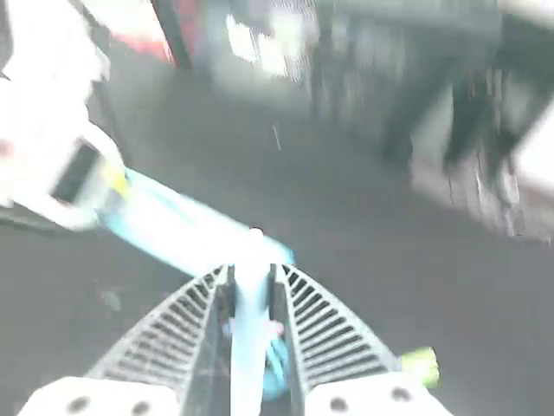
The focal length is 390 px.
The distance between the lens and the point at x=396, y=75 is fifty centimetres.
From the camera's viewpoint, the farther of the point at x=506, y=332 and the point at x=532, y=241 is the point at x=532, y=241.
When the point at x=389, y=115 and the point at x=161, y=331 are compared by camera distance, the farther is the point at x=389, y=115.
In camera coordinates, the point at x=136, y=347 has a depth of nine centimetres.
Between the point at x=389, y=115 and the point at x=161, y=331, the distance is fifty-three centimetres.
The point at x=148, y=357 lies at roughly eight centimetres from the camera.
